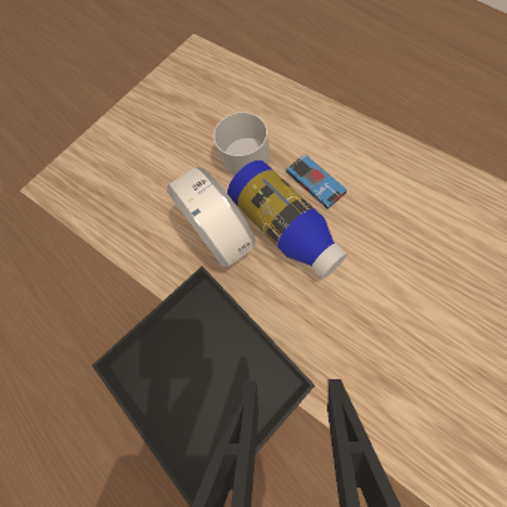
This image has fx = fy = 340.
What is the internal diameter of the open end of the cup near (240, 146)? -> About 0.05 m.
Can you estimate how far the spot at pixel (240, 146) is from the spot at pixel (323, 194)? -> About 0.11 m.
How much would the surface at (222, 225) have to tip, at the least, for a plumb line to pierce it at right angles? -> About 41 degrees.
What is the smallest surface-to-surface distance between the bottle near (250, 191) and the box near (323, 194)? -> About 0.02 m.
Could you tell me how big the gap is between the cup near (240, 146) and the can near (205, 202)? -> About 0.03 m.
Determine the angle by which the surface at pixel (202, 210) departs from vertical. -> About 73 degrees.
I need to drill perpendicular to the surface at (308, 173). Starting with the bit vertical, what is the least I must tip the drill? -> About 1 degree.
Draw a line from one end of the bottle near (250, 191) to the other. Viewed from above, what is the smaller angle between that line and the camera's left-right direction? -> About 50 degrees.
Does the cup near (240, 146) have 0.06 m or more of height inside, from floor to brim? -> No.
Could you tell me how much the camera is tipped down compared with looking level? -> About 70 degrees.
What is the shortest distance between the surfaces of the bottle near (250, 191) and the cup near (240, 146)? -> About 0.01 m.
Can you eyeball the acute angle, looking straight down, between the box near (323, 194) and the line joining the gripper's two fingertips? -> About 48 degrees.
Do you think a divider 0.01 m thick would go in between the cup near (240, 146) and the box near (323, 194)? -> Yes.
